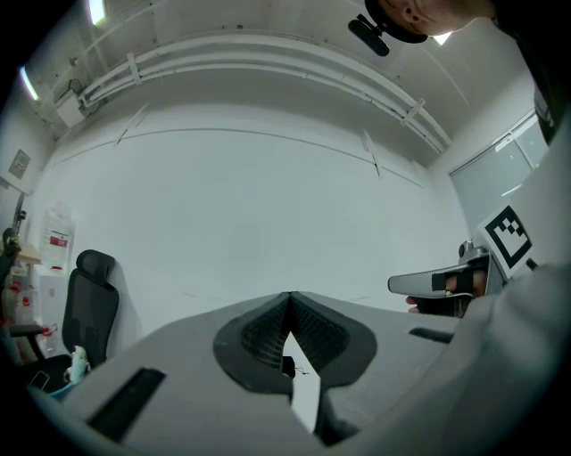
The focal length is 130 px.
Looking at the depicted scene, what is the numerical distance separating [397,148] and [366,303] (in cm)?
193.2

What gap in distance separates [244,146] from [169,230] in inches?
28.02

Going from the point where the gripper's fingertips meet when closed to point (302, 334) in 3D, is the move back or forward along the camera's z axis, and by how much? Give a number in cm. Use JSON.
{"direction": "back", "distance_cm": 2.2}

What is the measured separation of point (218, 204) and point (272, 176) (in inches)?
14.20

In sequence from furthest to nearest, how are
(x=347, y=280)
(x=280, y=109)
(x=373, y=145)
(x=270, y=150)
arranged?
(x=373, y=145), (x=280, y=109), (x=270, y=150), (x=347, y=280)

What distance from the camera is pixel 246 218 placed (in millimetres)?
694

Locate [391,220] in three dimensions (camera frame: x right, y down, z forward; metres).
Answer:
(0.831, -0.045, 0.915)

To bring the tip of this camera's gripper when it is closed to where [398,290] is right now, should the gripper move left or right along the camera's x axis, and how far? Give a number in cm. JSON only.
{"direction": "right", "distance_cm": 13.3}

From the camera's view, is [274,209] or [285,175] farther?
[285,175]

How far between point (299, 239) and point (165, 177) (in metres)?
0.922

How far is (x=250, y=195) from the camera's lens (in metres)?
0.736

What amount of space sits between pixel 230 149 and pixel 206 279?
81.5 centimetres

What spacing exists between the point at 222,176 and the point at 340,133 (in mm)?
1171

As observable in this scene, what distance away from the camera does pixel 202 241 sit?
2.015ft

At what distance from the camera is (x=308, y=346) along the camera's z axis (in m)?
0.081

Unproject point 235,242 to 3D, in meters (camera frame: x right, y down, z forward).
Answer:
(-0.257, 0.083, 0.647)

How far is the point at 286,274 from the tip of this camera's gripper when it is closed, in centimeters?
57.5

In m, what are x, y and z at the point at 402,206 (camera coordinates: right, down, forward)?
(1.062, -0.183, 1.002)

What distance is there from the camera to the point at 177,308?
19.34 inches

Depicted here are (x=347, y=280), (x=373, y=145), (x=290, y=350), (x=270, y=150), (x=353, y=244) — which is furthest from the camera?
(x=373, y=145)

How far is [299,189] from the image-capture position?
2.665ft

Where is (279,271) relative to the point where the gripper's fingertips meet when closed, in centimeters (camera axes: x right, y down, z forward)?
(-4.2, 17.2, 54.1)

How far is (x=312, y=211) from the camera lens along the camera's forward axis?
2.576ft

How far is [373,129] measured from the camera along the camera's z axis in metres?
1.347

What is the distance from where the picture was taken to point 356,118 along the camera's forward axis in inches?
52.59
